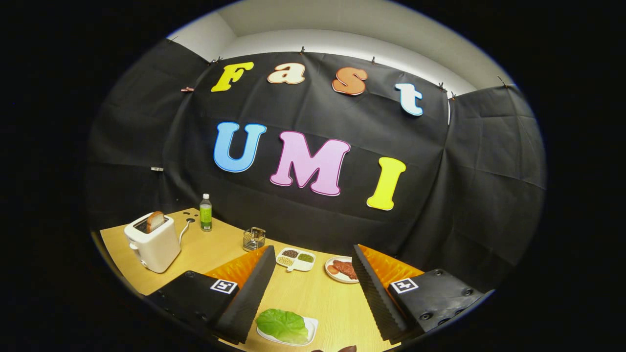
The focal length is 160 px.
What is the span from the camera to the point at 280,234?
791mm

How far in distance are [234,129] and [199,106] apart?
454 mm

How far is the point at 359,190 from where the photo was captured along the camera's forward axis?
2.512ft

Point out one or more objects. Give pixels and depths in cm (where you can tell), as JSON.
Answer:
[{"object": "smooth glazed tray", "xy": [311, 326]}, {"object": "leafy greens", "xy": [282, 325]}, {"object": "bread slice", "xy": [155, 221]}, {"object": "bottle", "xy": [205, 212], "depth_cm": 61.2}]

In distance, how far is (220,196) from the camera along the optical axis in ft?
2.607

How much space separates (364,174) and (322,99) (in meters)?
0.498

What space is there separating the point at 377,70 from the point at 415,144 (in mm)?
603

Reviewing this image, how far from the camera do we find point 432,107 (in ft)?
2.360

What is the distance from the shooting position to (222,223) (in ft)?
2.497

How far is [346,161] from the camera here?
760 millimetres

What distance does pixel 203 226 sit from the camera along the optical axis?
60.9 centimetres

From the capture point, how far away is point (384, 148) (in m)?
0.750

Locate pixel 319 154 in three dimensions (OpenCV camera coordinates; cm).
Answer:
(0.9, -15.1, 75.8)

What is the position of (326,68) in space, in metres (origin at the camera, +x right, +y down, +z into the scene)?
(0.052, -0.788, 0.728)

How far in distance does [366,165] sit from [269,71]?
34.93 inches
